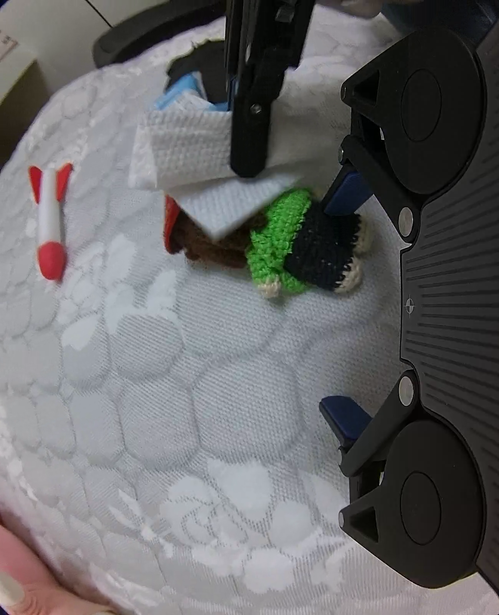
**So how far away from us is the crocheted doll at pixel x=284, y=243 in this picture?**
149 mm

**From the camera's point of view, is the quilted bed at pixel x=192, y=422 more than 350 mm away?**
no

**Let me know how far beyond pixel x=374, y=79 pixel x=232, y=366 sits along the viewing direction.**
125 mm

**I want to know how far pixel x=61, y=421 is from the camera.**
224 mm

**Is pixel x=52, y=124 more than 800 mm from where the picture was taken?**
no

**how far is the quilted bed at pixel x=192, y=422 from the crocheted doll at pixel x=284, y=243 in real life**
134 mm

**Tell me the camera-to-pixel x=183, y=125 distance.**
112 mm

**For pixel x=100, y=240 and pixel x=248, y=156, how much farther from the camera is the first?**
121 mm

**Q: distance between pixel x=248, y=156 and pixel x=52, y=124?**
482 mm

